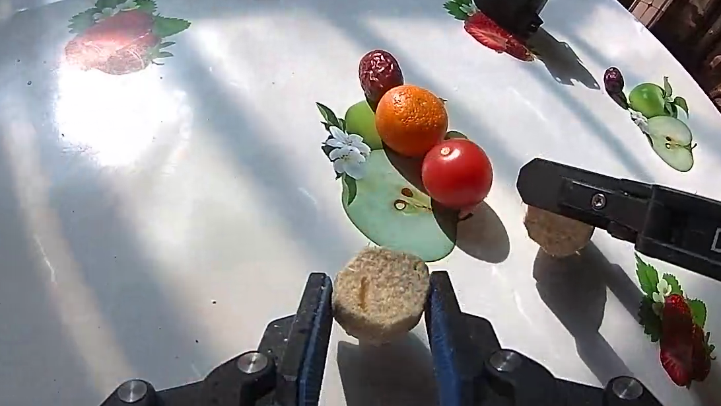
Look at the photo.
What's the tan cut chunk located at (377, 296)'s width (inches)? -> 1.0
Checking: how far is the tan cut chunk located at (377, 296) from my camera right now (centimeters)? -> 10.6
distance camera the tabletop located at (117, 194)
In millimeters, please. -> 137
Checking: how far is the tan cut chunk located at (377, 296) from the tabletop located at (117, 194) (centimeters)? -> 11.1
